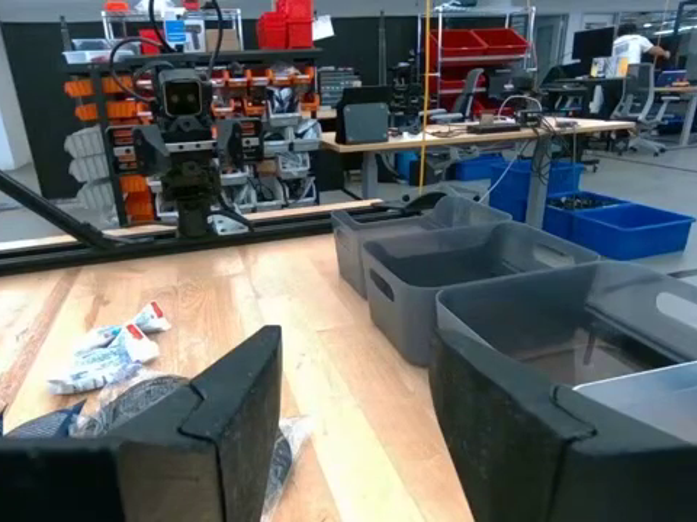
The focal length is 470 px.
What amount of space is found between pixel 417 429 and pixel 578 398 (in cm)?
30.1

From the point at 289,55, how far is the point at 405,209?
1.614 m

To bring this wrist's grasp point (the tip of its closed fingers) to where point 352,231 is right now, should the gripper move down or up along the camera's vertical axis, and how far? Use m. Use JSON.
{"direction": "up", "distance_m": 0.054}

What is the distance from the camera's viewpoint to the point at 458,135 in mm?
2529

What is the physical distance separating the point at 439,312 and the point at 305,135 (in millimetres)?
2033

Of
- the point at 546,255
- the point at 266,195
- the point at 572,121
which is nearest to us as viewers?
the point at 546,255

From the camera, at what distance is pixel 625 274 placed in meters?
0.418

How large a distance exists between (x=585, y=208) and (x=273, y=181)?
6.695ft

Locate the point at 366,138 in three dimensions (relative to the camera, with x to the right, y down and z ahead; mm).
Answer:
(80, -602, 2321)

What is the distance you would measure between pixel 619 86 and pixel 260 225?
2912mm

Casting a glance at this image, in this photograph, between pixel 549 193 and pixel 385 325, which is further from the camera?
pixel 549 193

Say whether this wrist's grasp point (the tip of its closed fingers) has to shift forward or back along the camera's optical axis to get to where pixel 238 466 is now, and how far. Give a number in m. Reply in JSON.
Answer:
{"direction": "back", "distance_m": 0.043}

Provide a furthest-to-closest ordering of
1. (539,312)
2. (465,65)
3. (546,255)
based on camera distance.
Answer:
1. (465,65)
2. (546,255)
3. (539,312)

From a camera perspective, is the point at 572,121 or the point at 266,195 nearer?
the point at 266,195

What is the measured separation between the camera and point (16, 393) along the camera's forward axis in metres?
0.383

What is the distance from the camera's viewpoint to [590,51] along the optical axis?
3.574 meters

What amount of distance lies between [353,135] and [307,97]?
11.70 inches

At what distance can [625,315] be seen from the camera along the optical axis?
42.8 cm

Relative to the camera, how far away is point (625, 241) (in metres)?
2.690

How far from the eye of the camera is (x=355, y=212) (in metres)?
0.854

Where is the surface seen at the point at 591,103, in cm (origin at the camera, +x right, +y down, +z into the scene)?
(145.9, -95.4, 296.9)

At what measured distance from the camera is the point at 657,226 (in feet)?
8.958

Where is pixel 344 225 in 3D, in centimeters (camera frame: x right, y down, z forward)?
(-0.7, -4.4, 57.9)

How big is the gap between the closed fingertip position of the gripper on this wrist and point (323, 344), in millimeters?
358

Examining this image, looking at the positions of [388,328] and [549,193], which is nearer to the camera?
[388,328]

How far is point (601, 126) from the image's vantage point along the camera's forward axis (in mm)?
2601

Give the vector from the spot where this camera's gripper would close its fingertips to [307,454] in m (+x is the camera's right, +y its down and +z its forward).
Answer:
(-0.030, 0.117, 0.217)
